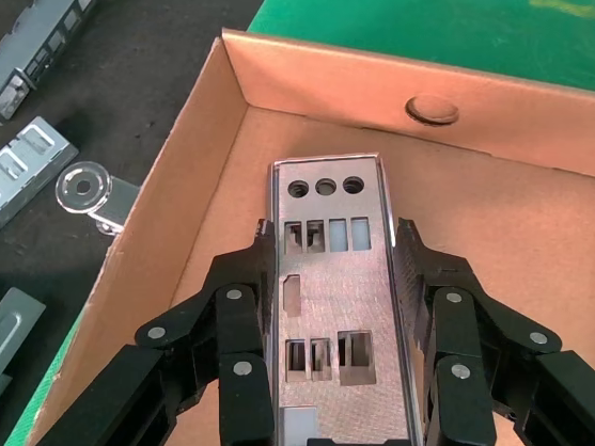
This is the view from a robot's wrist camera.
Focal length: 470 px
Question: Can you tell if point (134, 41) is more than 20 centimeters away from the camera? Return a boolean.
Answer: true

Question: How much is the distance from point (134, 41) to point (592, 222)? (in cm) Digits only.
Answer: 33.1

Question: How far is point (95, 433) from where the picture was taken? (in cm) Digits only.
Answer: 8.2

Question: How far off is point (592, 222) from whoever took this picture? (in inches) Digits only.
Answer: 7.4

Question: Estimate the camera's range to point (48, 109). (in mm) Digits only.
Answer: 343

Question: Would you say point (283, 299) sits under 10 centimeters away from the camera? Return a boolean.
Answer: false

